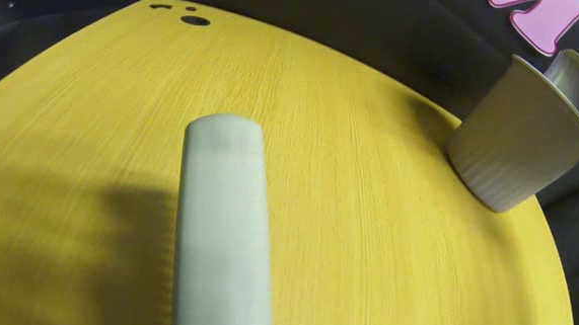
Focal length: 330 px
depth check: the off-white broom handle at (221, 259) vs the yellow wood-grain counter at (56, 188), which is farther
The yellow wood-grain counter, by depth.
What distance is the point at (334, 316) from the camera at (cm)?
About 22.8 cm.
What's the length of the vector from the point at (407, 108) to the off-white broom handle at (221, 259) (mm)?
Somewhere around 588 mm.
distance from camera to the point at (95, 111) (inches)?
Its depth is about 11.3 in.
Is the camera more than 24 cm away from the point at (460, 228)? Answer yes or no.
Yes
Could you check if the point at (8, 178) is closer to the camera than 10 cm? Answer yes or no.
No
